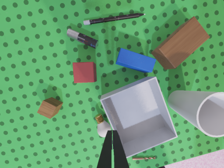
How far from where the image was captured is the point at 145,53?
219mm

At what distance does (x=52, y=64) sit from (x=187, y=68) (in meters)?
0.324

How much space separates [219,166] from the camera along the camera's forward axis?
102.6 cm

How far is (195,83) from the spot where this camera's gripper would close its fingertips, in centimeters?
24.3

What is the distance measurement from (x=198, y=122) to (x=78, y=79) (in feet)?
0.706

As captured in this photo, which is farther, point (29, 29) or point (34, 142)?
point (34, 142)

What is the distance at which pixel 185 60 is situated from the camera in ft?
0.736

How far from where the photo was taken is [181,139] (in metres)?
0.243

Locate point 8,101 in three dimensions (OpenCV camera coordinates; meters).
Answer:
(-0.245, 0.041, 0.218)

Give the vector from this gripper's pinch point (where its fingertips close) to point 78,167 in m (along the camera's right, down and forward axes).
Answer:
(-0.089, 0.144, 0.111)

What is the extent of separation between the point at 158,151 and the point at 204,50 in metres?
0.279

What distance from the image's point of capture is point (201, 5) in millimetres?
214

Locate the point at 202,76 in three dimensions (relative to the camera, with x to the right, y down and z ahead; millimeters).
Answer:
(225, -18, 229)

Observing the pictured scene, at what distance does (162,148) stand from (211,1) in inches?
14.83

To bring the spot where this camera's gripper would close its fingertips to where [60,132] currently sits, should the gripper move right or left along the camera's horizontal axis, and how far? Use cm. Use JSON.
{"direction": "left", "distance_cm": 12.9}

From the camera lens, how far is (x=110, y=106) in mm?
225

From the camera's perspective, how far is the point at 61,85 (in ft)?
0.718

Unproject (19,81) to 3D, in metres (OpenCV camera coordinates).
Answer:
(-0.217, -0.006, 0.215)

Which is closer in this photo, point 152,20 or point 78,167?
point 152,20

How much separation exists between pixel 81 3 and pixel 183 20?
23.6 cm

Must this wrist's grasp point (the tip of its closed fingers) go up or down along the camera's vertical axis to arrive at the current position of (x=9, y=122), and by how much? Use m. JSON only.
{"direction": "down", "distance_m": 0.021}

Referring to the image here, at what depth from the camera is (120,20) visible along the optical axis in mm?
210

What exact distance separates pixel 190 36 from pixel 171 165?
4.494 ft

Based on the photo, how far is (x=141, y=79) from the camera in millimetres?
223
